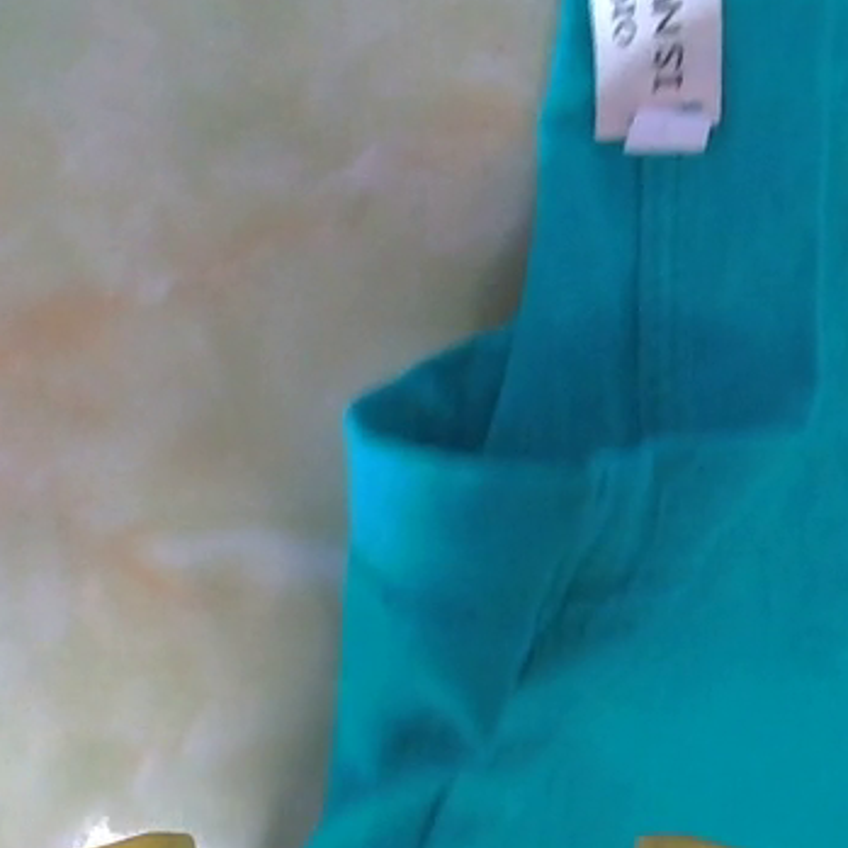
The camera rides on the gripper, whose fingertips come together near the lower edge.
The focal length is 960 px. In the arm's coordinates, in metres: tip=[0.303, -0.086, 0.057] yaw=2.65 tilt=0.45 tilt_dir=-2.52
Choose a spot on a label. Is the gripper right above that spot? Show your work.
Label: at (657, 52)
Where the gripper would land: (359, 717)
Error right in the image ≈ 0.040 m
Error up in the image ≈ 0.090 m
Image right, in the arm's axes = (cos(yaw), sin(yaw)) = (cos(2.65), sin(2.65)) = (-0.882, 0.472)
Image up, in the arm's axes = (-sin(yaw), cos(yaw)) = (-0.472, -0.882)
Move = error right × image right + error up × image up = 0.040 × (-0.882, 0.472) + 0.090 × (-0.472, -0.882) = (-0.078, -0.060) m
New position = tip + move = (0.303, -0.086) + (-0.078, -0.060) = (0.225, -0.146) m
Distance to move = √((-0.078)² + (-0.060)²) = 0.098 m
Lined up (within 0.02 m)? 0.098 ≥ 0.02, so no
